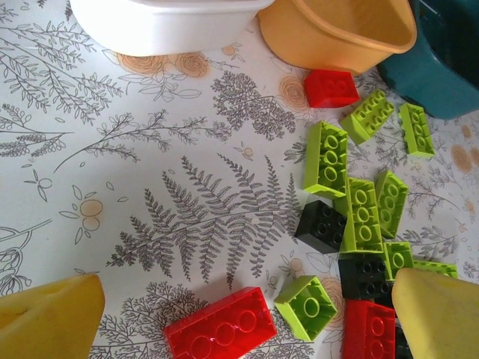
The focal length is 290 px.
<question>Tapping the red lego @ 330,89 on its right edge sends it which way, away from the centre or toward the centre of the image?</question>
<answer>Toward the centre</answer>
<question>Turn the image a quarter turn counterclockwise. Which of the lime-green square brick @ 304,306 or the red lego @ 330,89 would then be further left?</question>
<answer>The red lego</answer>
